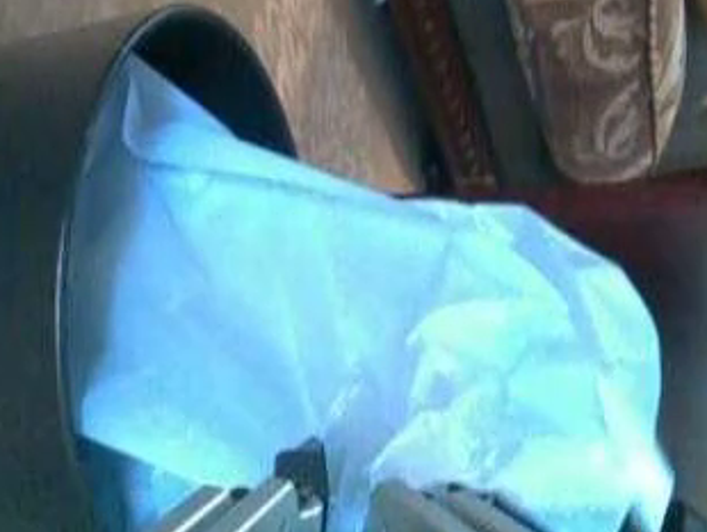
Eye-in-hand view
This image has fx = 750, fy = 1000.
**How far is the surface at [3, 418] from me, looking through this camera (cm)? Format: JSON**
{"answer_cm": 28}

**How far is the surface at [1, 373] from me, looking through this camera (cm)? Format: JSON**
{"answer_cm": 27}

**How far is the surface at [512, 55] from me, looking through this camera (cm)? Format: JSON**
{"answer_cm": 115}

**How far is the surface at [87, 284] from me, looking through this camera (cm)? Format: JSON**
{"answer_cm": 27}

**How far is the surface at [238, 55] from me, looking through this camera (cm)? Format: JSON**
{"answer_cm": 38}

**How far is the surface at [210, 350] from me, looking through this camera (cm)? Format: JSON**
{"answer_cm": 24}

